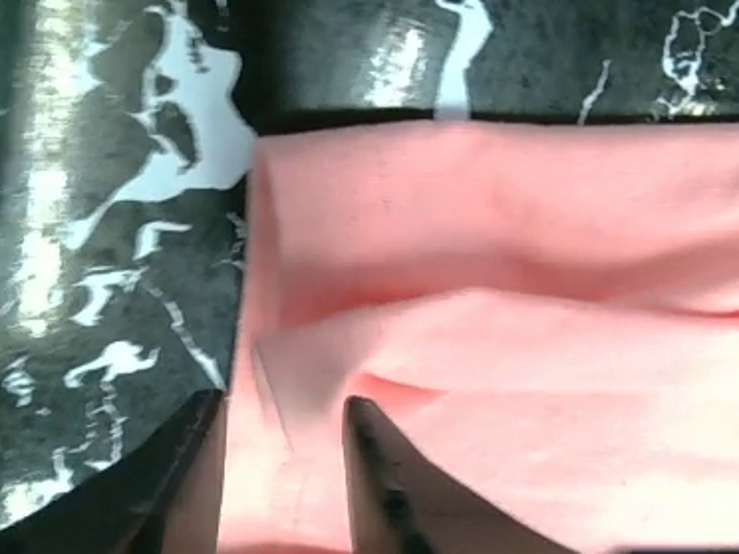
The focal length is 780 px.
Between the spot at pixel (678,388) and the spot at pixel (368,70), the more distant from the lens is the spot at pixel (678,388).
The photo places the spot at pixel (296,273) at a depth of 171 mm.
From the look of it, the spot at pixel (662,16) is 171 mm from the camera.
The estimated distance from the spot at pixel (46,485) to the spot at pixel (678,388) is 165 mm.
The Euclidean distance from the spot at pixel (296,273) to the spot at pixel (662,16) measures 94 mm.
